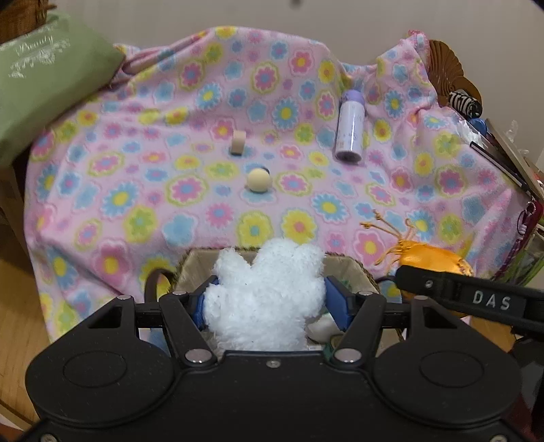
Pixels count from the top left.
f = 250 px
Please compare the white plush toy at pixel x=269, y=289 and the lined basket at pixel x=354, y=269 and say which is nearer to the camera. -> The white plush toy is closer.
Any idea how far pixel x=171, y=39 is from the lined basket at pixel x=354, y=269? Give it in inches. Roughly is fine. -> Roughly 27 inches.
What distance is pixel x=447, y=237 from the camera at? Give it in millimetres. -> 364 millimetres from the camera.
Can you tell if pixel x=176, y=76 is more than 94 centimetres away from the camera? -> Nope.
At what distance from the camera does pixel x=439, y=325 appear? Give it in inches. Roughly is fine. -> Roughly 3 inches from the viewpoint.
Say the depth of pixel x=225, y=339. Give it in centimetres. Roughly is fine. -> About 10 centimetres.
